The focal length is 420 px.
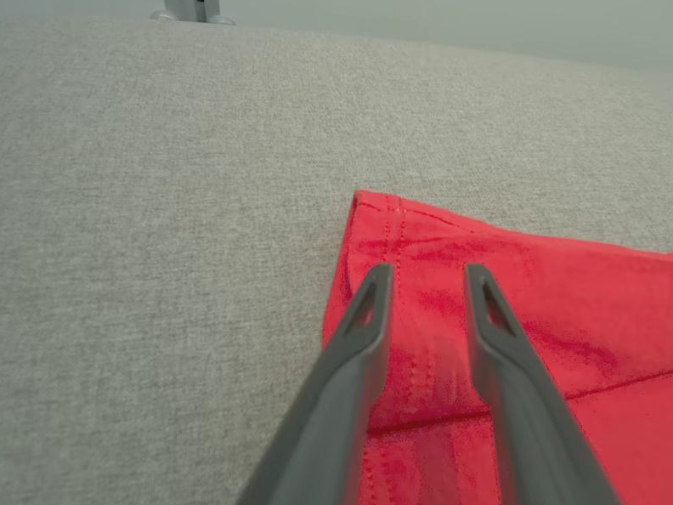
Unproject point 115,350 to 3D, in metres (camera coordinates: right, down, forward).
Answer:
(-0.062, 0.028, 0.129)

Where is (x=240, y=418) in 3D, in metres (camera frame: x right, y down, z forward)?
(-0.026, 0.045, 0.118)

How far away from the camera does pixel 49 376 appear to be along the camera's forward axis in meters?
0.12

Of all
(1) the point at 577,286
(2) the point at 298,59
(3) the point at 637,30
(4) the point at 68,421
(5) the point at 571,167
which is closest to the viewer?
(4) the point at 68,421

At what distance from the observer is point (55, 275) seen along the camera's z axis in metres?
0.14

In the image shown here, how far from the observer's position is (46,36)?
249 mm

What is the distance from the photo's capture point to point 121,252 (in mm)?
150

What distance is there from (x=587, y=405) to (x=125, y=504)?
0.14 meters

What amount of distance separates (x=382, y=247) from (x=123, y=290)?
0.270 feet

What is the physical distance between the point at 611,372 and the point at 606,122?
0.19m

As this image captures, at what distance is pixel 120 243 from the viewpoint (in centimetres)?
15.3

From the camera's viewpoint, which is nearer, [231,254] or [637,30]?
[231,254]

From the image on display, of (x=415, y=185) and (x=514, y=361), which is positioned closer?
(x=514, y=361)

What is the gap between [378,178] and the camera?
0.595ft

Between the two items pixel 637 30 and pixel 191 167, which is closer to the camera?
pixel 191 167

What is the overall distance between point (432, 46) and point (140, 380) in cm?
29.2

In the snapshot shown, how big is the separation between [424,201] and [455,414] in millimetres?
89

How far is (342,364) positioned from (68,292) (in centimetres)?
10.2

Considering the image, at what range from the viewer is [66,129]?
0.19m

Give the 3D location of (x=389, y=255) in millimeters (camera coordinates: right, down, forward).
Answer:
(18, 1, 141)

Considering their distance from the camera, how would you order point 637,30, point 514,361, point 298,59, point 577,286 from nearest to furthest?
point 514,361, point 577,286, point 298,59, point 637,30

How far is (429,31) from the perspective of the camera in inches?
23.28

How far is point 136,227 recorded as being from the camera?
157 mm
